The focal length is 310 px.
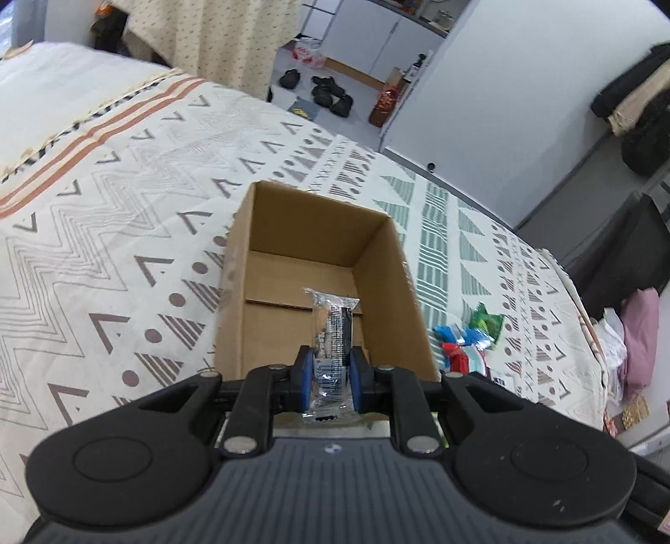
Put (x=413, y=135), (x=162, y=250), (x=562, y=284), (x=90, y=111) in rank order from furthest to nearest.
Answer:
1. (x=413, y=135)
2. (x=562, y=284)
3. (x=90, y=111)
4. (x=162, y=250)

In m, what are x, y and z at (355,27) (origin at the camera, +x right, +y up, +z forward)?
(0.189, 1.996, 1.882)

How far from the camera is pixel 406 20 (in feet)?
5.684

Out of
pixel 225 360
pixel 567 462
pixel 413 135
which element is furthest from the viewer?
pixel 413 135

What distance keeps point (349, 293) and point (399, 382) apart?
0.879ft

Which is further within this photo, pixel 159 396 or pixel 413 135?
pixel 413 135

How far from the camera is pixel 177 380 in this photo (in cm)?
23.6

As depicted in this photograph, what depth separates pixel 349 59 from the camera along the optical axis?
6.968 ft

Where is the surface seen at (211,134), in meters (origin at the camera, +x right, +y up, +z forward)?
(-0.202, 0.241, 0.456)

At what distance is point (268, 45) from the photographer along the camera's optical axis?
2.212ft

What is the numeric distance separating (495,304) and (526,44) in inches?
51.05

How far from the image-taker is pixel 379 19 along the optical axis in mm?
1783

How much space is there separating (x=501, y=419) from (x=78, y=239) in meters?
0.387

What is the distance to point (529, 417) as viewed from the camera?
0.061 meters

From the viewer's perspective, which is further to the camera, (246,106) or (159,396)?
(246,106)

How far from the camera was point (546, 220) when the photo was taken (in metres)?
1.353

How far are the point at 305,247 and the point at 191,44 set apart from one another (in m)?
0.650

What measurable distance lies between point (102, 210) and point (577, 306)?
92.7 cm

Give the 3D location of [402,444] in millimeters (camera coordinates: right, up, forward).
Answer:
(15, -36, 60)

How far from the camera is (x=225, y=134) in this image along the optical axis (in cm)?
47.0

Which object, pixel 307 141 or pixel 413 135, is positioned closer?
pixel 307 141

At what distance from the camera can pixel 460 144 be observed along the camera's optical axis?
1.385m

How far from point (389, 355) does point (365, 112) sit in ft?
6.346
